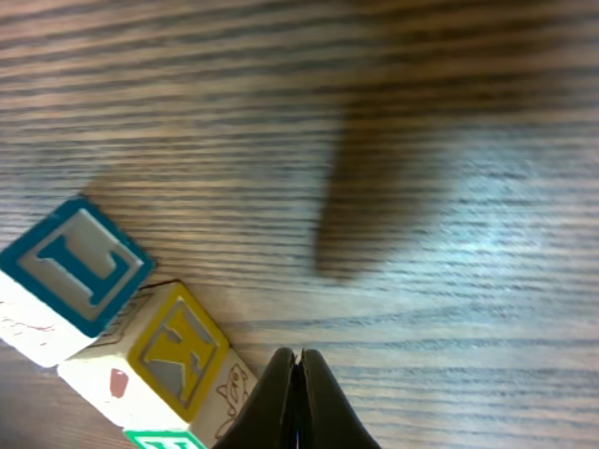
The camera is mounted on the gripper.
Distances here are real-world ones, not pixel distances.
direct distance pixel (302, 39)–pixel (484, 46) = 1.2 inches.
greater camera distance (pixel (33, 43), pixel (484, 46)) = Pixel (33, 43).
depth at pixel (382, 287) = 4.0 inches.
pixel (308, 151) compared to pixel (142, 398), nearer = Pixel (308, 151).
